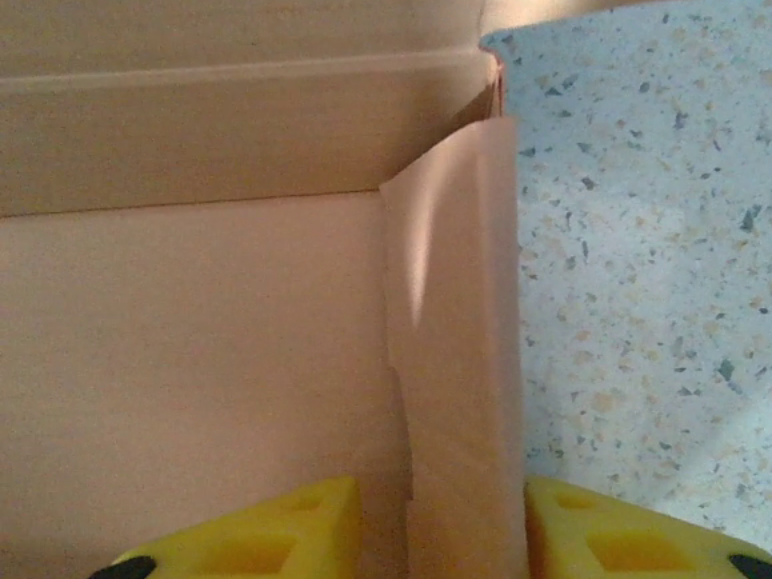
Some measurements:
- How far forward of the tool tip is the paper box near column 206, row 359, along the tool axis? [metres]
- About 0.022 m, forward only.
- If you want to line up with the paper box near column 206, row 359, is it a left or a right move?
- For the paper box near column 206, row 359, it's left.
